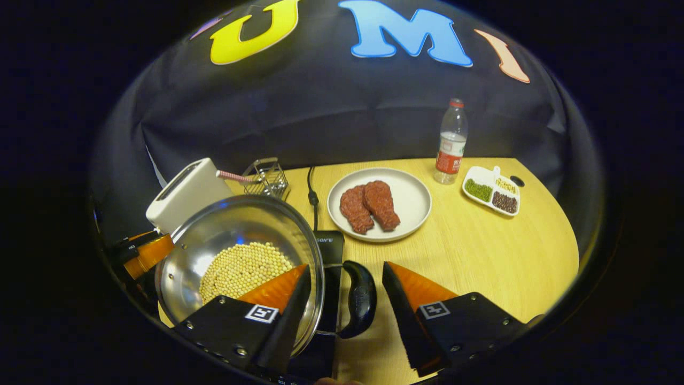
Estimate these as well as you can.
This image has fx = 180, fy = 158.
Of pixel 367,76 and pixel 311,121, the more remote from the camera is pixel 311,121.
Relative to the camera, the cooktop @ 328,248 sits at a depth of 22.2 centimetres.
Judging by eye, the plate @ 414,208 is 32.3 centimetres from the camera.
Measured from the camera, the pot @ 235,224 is 23.2 centimetres away.
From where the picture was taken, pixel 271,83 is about 32.7 centimetres away.
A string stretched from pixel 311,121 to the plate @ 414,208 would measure 36.4 centimetres.
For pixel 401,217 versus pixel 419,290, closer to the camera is pixel 419,290.
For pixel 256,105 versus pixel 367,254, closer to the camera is pixel 367,254.
